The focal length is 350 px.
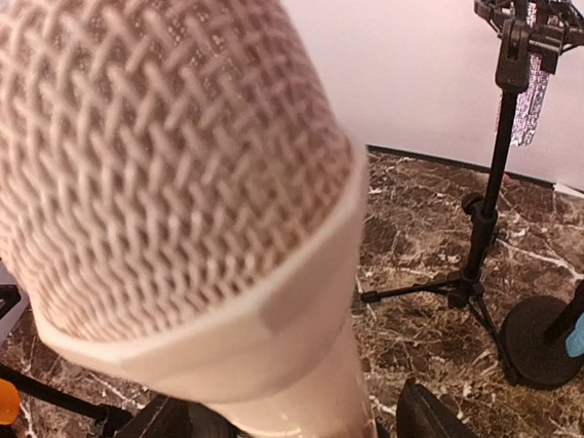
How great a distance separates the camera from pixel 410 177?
0.511 meters

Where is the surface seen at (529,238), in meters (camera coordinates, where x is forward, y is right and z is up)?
(0.392, 0.313, -0.024)

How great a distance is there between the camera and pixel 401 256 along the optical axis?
42.9 cm

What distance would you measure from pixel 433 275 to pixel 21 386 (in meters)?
0.423

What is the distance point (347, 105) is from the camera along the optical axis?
1.841ft

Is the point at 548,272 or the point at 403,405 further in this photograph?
the point at 548,272

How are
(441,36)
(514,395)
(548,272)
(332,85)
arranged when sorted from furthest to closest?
(332,85) → (441,36) → (548,272) → (514,395)

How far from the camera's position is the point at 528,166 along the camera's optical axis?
461mm

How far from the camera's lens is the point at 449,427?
65mm

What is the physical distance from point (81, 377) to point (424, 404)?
0.515 metres

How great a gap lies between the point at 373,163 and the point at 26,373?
68.7cm

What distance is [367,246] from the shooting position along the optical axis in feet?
1.485

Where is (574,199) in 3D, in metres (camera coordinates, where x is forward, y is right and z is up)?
(0.406, 0.419, 0.031)

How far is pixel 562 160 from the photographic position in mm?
417

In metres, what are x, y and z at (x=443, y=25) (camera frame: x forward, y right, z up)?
(0.379, 0.195, 0.251)

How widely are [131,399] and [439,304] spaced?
1.315ft

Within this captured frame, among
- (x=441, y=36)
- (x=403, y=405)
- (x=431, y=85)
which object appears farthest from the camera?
(x=431, y=85)

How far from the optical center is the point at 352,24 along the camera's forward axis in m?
0.445

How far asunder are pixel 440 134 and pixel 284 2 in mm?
316

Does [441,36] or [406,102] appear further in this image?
[406,102]

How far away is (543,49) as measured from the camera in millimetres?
142

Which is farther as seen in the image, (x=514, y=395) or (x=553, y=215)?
(x=553, y=215)

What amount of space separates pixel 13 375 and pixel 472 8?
56.7cm
